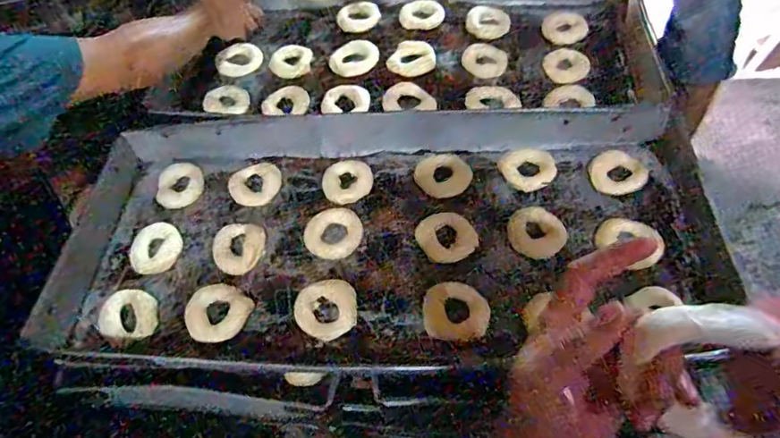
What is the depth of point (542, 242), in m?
0.69
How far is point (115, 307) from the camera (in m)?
0.67
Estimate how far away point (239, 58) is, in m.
0.97
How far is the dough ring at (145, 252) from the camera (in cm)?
74.8
